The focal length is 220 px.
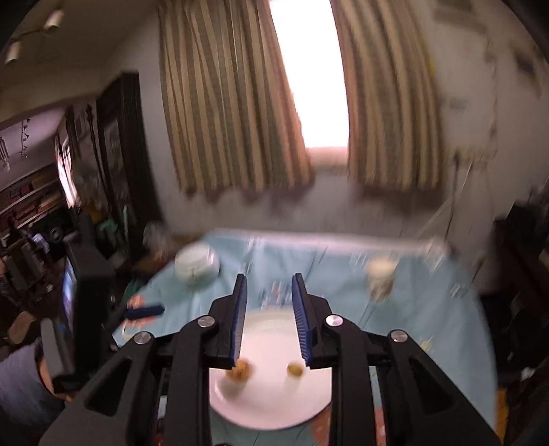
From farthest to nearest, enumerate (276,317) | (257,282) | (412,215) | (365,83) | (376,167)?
(412,215) > (376,167) > (365,83) > (257,282) > (276,317)

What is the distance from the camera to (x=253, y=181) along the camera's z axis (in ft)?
3.486

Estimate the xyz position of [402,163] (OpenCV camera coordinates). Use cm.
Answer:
(51.1, -24.1, 73.2)

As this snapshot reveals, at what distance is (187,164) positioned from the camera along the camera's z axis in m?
1.282

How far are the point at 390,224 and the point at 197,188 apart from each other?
3.662 ft

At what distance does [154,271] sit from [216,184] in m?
0.666

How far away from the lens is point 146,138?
53.61 inches

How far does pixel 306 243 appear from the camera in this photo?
2.251ft

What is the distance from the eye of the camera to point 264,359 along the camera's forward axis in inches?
13.37

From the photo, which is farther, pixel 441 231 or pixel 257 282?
pixel 441 231

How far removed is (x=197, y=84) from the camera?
997mm

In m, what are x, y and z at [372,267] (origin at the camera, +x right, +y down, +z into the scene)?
(0.209, 0.093, 0.418)

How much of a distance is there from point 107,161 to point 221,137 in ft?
3.803

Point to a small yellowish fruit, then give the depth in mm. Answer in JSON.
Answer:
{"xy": [295, 369], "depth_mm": 305}

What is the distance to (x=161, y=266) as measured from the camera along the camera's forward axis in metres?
1.196

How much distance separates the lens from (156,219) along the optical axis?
1.599 metres

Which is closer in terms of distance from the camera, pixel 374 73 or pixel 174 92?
pixel 374 73

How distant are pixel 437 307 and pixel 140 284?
82.20 inches
